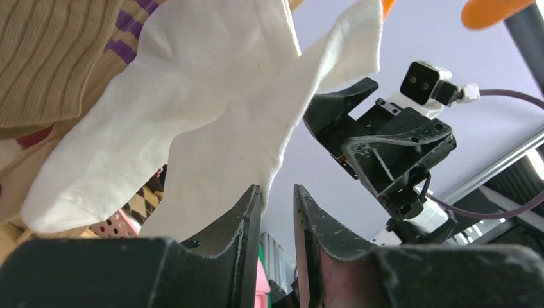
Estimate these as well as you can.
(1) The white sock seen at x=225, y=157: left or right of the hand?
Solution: Confirmed: left.
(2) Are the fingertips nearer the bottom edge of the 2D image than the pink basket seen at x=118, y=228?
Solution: No.
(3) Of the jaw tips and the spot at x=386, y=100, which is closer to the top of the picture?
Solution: The spot at x=386, y=100 is closer to the top edge than the jaw tips.
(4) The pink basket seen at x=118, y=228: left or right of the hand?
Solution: Confirmed: left.
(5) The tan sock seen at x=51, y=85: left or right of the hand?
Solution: Confirmed: left.
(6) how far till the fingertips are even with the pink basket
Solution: 8.0 cm or so.
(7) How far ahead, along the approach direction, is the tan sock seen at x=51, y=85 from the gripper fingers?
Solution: About 2.6 cm.
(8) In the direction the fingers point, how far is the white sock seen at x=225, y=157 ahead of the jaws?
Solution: The white sock seen at x=225, y=157 is 3.4 cm ahead.
